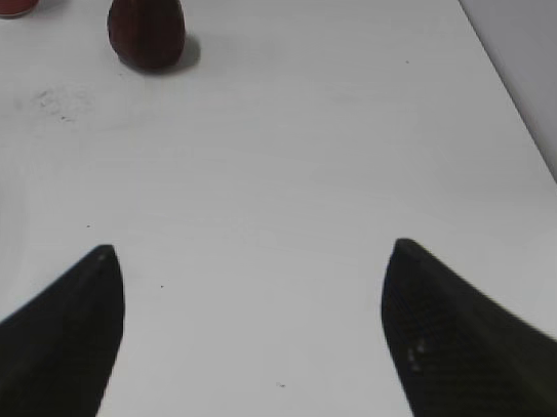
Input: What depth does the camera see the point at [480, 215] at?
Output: 38.6 centimeters
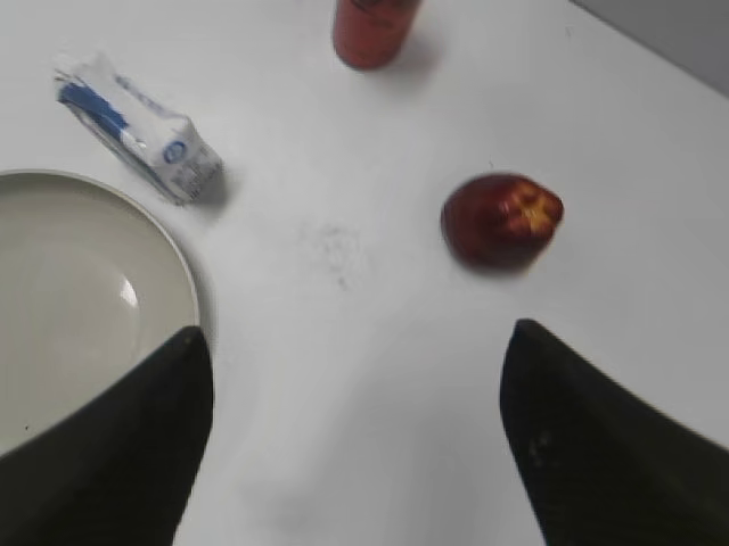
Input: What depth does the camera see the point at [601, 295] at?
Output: 40.8 centimeters
